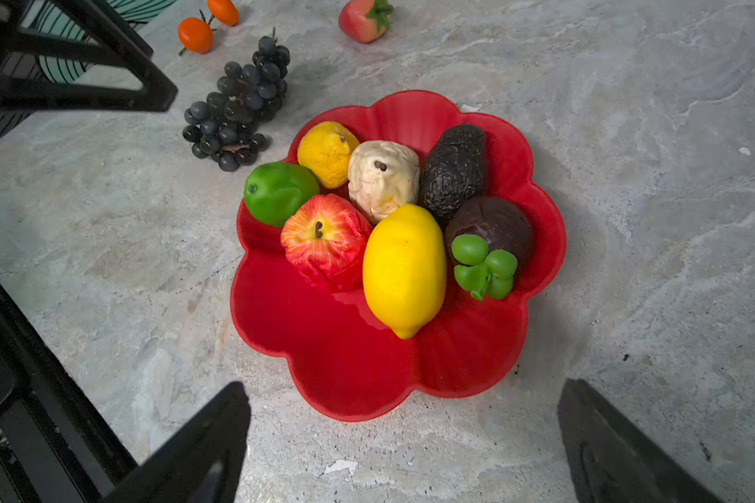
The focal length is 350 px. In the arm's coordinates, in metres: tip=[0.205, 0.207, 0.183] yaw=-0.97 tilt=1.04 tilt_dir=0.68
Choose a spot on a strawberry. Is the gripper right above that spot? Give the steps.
Strawberry: at (364, 15)
Going straight down, the gripper lands at: (434, 428)
Gap right in the picture ~ -0.063 m
Gap up in the picture ~ 0.405 m
Picture right, in the arm's axes = (cos(yaw), sin(yaw)) = (cos(-0.97), sin(-0.97)) = (0.565, -0.825)
Picture up, in the arm's axes = (-sin(yaw), cos(yaw)) = (0.825, 0.565)
Move = gap right * picture right + gap up * picture up = -0.063 * (0.565, -0.825) + 0.405 * (0.825, 0.565) = (0.299, 0.281) m
New position = tip + move = (0.205, 0.207) + (0.299, 0.281) = (0.504, 0.488) m
Length of the move = sqrt(0.299**2 + 0.281**2) = 0.410 m
Lined up (within 0.02 m)? 0.410 >= 0.02, so no
